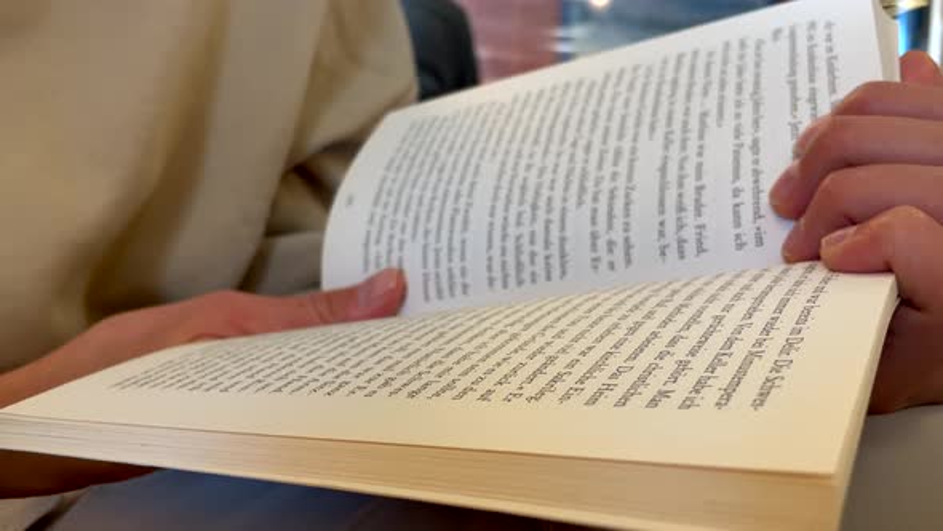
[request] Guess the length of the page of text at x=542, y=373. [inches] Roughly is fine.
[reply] It measures roughly 7 inches.
